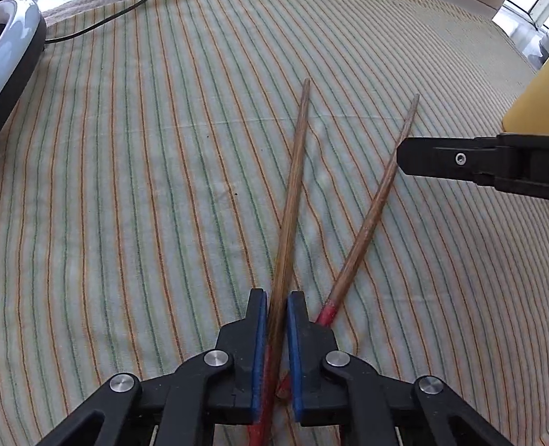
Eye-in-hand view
> Which sits in front relative to the camera, the surface at (273, 163) or the surface at (419, 114)?
The surface at (273, 163).
> Please report the distance between the lens and the surface at (466, 96). Answer in mm.
224 millimetres.
> What's the spatial distance between the surface at (273, 163) and the surface at (466, 96) (mm)?
212 millimetres.
> Which one's nearer, the surface at (161, 133) or the surface at (365, 65)?
The surface at (161, 133).
> What's the z-distance of the surface at (486, 123) from the camera (mm)?
214 millimetres.
> At what distance from the camera does the surface at (108, 73) appear (mm)?
163 millimetres.
